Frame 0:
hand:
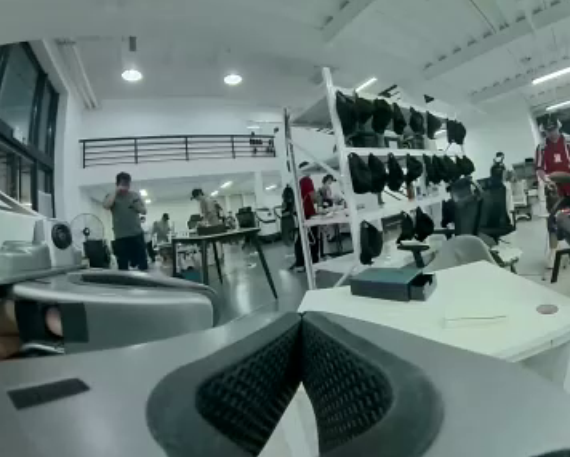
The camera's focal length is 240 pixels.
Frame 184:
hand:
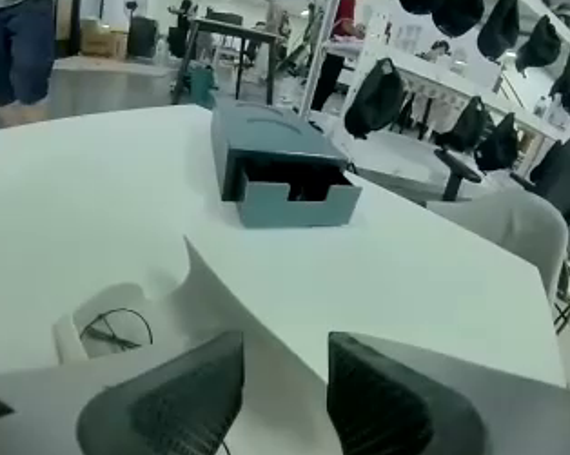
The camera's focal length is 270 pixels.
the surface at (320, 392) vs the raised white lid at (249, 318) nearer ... The surface at (320, 392)
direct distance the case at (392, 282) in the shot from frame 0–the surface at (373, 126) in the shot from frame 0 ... 4.1 ft
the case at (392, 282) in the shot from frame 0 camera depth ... 2.6 ft
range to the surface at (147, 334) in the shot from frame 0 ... 0.4 ft
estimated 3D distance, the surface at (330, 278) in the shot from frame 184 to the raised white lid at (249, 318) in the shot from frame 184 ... 0.3 ft
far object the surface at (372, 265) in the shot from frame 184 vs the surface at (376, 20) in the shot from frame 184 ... The surface at (376, 20) in the shot from frame 184
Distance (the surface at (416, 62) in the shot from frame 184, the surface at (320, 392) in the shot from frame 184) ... 3.2 ft
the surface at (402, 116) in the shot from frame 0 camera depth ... 5.4 ft
